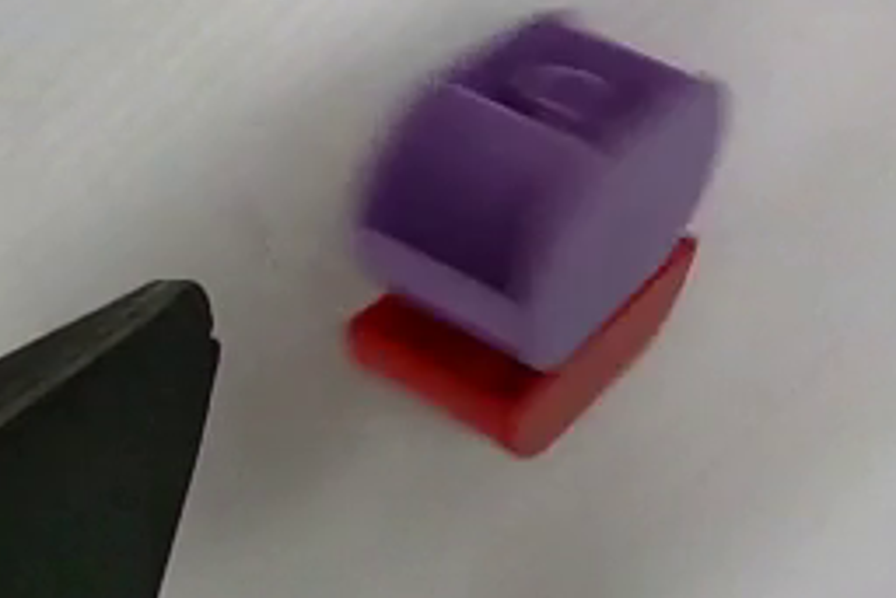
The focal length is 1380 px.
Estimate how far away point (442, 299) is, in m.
0.22
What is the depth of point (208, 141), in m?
0.24
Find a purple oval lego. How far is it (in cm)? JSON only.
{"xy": [537, 187], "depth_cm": 20.8}
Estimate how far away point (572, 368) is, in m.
0.23
